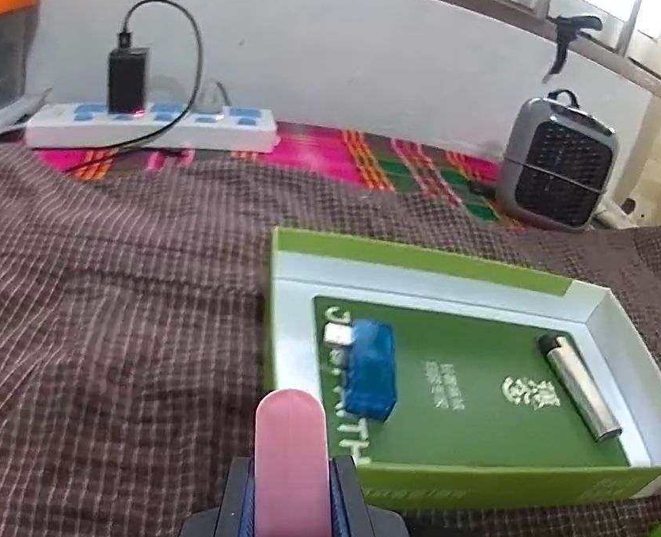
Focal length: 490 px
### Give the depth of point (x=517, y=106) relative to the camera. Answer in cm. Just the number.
61.5

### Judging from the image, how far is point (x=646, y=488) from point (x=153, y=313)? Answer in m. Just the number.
0.289

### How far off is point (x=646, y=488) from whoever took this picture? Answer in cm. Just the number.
20.4

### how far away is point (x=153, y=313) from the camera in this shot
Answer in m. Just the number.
0.252

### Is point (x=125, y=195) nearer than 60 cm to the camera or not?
Yes.

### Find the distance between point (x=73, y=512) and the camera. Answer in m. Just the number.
0.150

